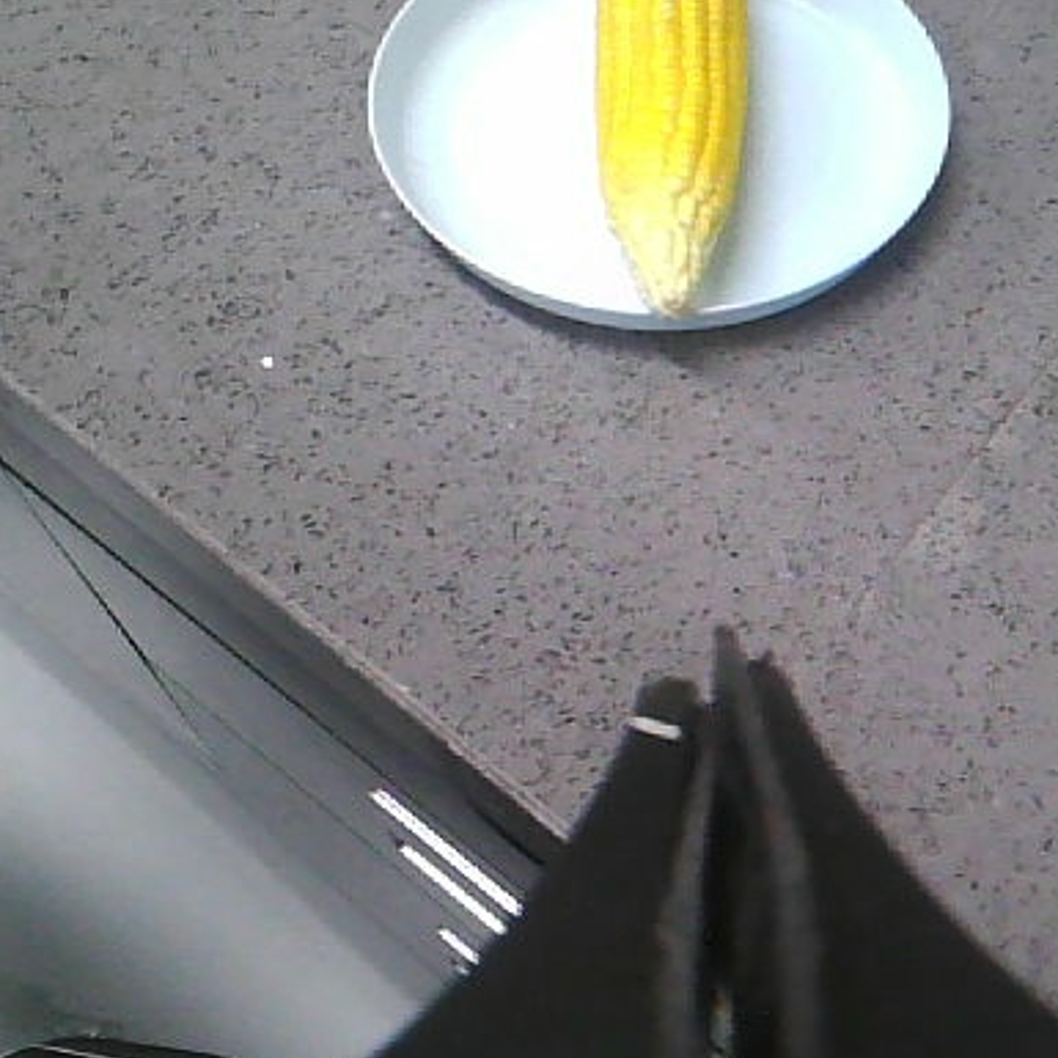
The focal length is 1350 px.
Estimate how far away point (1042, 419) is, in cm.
38.9
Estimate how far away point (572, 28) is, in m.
0.469
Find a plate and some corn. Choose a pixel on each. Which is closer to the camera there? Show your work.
Plate: pixel (828, 94), depth ≈ 45.5 cm
Corn: pixel (671, 56), depth ≈ 39.6 cm
Compare the depths: 39.6 < 45.5
Closer to the camera: corn
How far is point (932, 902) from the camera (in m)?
0.079
